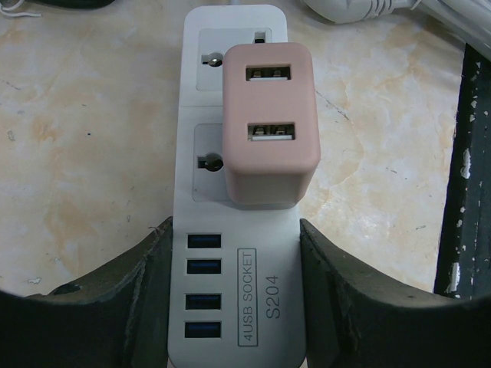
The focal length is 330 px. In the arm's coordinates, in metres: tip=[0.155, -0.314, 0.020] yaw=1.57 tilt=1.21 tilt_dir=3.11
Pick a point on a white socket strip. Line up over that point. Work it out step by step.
White socket strip: pixel (258, 281)
Where the gripper would land: (237, 226)
Gap right in the image ≈ 0.005 m
Gap up in the image ≈ -0.025 m
Image right, in the arm's axes = (cos(yaw), sin(yaw)) = (cos(1.57), sin(1.57)) = (0.001, 1.000)
Image up, in the arm's axes = (-sin(yaw), cos(yaw)) = (-1.000, 0.001)
Move = gap right × image right + gap up × image up = 0.005 × (0.001, 1.000) + (-0.025) × (-1.000, 0.001) = (0.025, 0.005) m
New position = tip + move = (0.155, -0.314) + (0.025, 0.005) = (0.180, -0.309) m
Distance to move = √(0.025² + 0.005²) = 0.025 m
Already lined up (within 0.02 m)? 0.025 ≥ 0.02, so no
